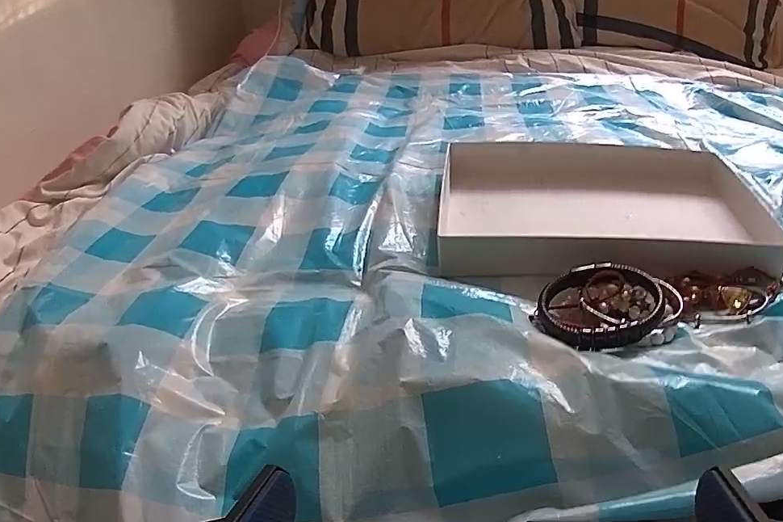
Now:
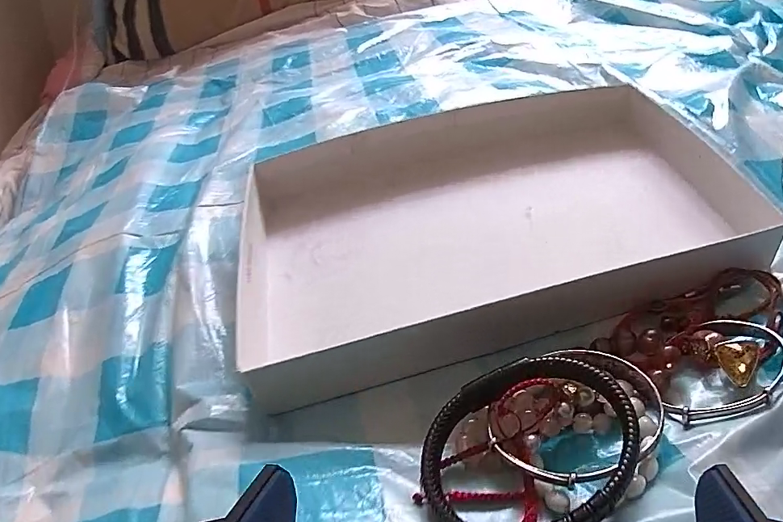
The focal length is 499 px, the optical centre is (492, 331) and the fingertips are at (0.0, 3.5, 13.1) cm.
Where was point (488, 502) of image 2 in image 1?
[573, 325]
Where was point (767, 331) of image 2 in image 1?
[760, 293]
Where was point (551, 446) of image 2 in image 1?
[614, 309]
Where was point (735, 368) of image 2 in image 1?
[734, 303]
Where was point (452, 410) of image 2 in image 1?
[561, 281]
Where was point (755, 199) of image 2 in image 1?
[779, 234]
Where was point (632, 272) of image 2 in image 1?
[683, 246]
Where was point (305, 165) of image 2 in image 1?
[484, 154]
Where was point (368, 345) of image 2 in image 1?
[517, 241]
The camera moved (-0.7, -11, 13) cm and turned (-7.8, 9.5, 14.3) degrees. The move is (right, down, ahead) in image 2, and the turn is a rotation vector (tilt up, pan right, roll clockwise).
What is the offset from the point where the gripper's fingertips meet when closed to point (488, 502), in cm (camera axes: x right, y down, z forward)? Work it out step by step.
Match in image 1: (573, 325)
Lens distortion: small
With the camera's turn undone = (573, 325) rotated by (7.8, -9.5, -14.3) degrees = (478, 248)
Disparity in y = 248 - 502 = -254 px
Pixels from centre = 248 - 331 = -83 px
Depth = (focal length * move down - pixels from centre * move ahead) / disparity = (499 * (-11) - (-83) * 13) / (-254) = (-5489 - (-1079)) / (-254) = -4410 / (-254) = 17.4 cm
Right of the camera ≈ -0.1 cm
Down from the camera ≈ 6.2 cm
From the fingertips = (right, down, depth) - fingertips = (-0.1, 6.2, 17.4) - (0.0, 3.5, 13.1) = (-0.1, 2.7, 4.3) cm
Between the fingers? no
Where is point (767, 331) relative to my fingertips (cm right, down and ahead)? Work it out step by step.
Match in image 1: (760, 293)
Lens distortion: too large to triangulate
Estimated depth ≈ 20.0 cm
Right of the camera ≈ 12.4 cm
Down from the camera ≈ 0.0 cm
From the fingertips = (right, down, depth) - fingertips = (12.4, 0.0, 20.0) - (0.0, 3.5, 13.1) = (12.4, -3.5, 6.9) cm
Between the fingers? no
